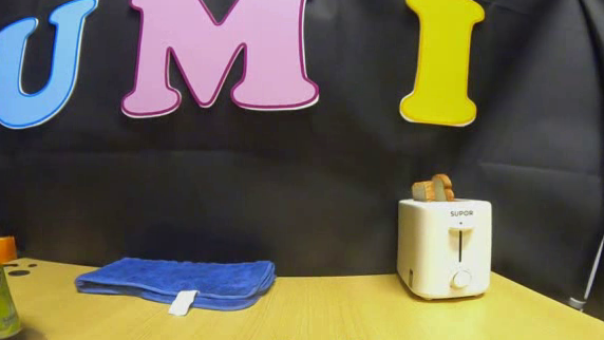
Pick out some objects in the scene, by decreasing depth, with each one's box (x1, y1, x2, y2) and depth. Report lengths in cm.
- blue towel: [75, 258, 275, 310]; 52.8 cm
- white toaster: [397, 200, 492, 299]; 46.7 cm

